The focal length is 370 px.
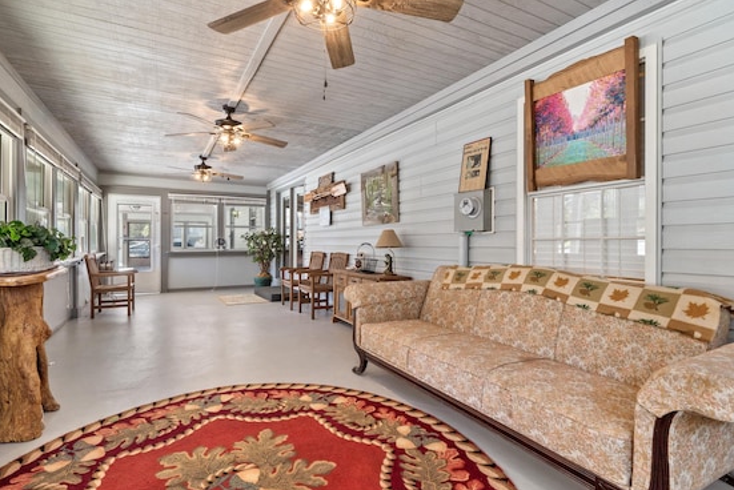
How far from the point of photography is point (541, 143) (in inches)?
118

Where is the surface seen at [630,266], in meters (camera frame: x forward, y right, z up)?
(2.54, 1.75, -0.15)

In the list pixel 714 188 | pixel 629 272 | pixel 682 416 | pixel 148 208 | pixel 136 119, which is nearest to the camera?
pixel 682 416

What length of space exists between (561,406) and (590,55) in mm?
2440

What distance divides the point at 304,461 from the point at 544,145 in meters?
2.77

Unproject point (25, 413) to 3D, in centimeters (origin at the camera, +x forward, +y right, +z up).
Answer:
(207, -200, -98)

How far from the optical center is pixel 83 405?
2480 millimetres

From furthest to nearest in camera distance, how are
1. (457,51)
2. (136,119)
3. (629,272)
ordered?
(136,119), (457,51), (629,272)

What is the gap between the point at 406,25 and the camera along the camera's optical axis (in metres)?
2.73

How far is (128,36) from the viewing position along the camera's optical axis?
274 centimetres

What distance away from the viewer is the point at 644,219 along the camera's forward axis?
2.45m

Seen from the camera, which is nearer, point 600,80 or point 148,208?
point 600,80

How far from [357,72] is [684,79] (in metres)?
2.38

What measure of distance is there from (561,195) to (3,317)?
3819 mm

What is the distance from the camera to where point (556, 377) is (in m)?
1.94

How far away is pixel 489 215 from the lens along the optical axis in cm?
343

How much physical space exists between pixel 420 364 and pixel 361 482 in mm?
890

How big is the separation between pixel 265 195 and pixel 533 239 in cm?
775

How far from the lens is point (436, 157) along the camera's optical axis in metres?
4.09

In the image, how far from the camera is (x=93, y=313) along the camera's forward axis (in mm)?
5436

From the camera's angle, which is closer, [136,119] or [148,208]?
[136,119]

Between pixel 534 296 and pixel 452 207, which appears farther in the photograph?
pixel 452 207

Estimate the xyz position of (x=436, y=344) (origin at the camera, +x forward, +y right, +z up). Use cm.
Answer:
(251, 46, -67)
